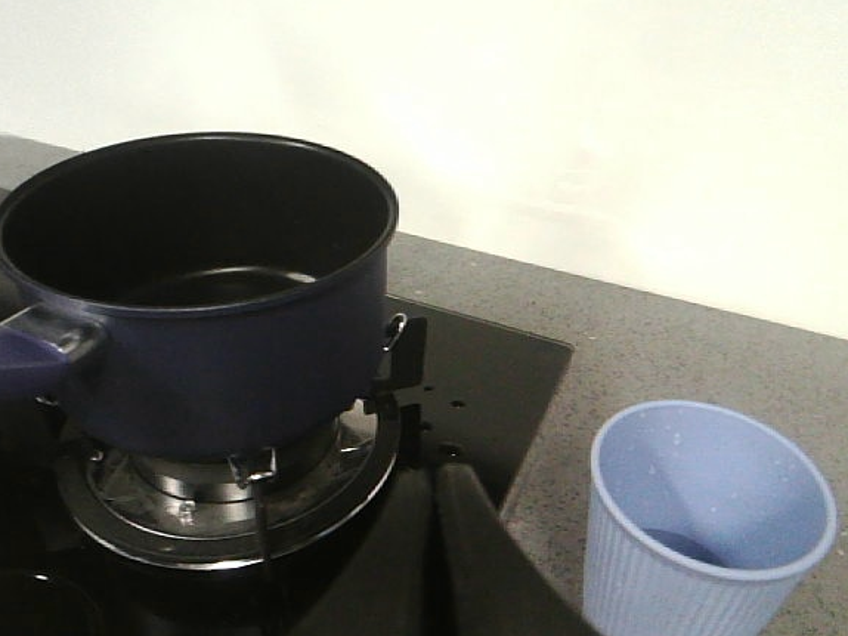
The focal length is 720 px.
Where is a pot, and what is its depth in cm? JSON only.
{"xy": [197, 274], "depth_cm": 40.4}
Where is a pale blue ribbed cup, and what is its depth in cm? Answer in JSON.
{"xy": [712, 512], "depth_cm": 30.3}
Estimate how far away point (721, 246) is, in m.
0.52
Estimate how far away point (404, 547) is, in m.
0.09
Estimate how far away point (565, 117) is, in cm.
50.9
